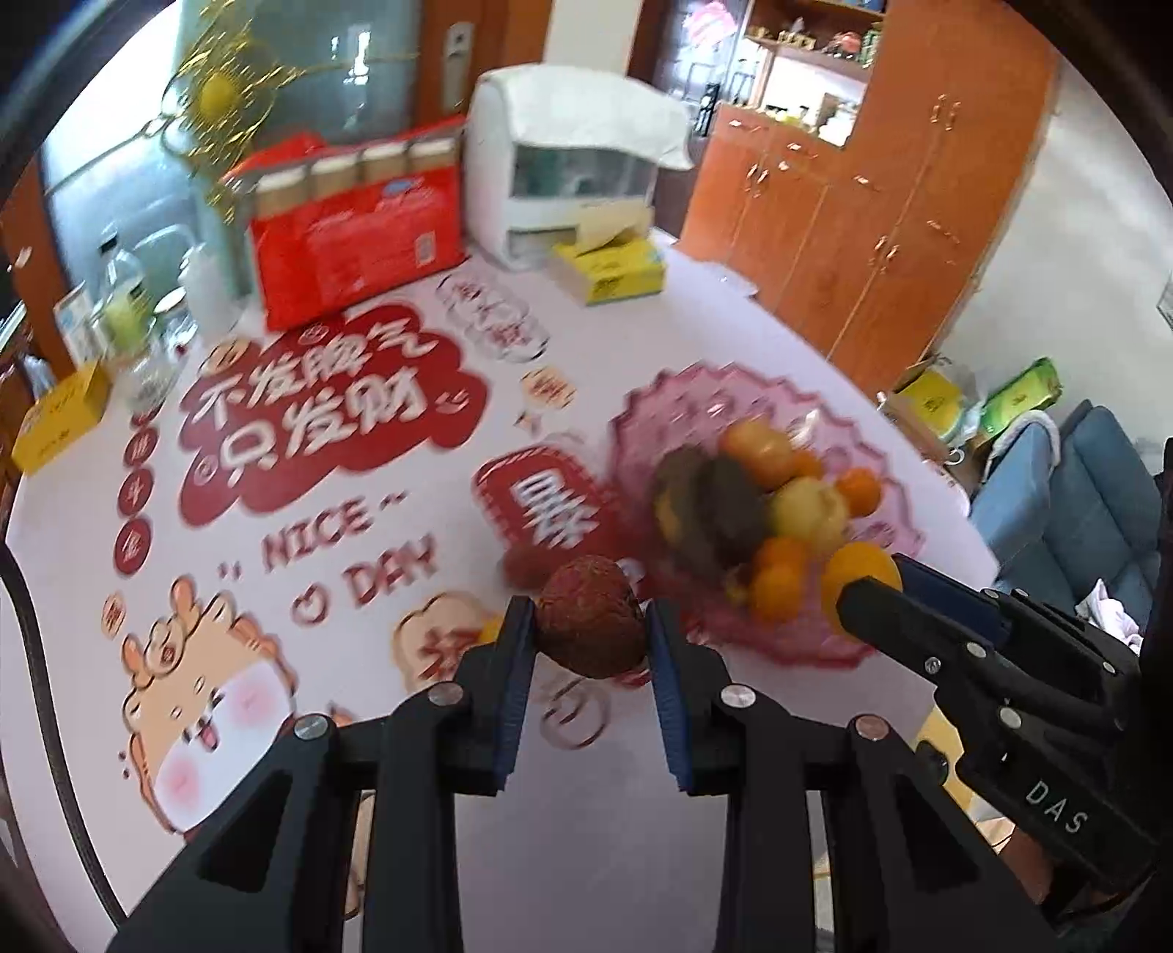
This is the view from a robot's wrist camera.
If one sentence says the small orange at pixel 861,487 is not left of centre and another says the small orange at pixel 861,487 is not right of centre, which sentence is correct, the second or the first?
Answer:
the first
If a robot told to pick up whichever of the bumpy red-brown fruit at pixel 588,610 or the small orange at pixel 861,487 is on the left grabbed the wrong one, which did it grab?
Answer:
the small orange
